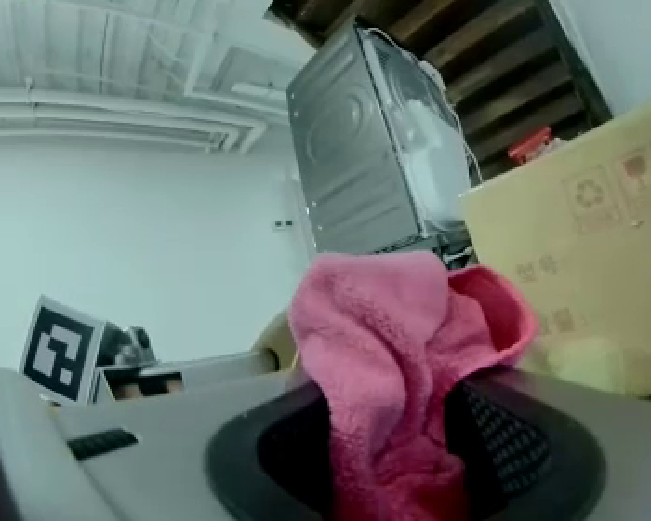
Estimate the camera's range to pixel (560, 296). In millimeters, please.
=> 266
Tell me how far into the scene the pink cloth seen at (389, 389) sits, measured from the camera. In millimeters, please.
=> 84
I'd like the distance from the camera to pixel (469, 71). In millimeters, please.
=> 1377
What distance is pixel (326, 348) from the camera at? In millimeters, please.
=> 92
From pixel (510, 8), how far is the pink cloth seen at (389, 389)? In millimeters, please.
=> 1851
